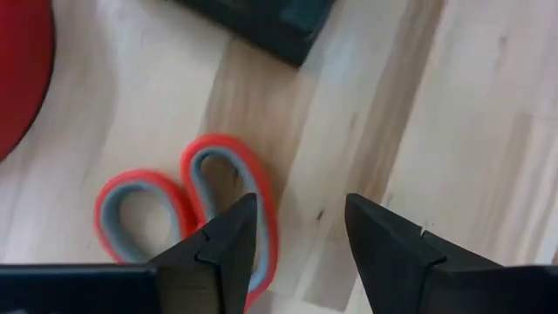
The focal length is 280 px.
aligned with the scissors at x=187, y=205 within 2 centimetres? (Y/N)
N
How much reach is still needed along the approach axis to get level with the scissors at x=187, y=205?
0.8 centimetres
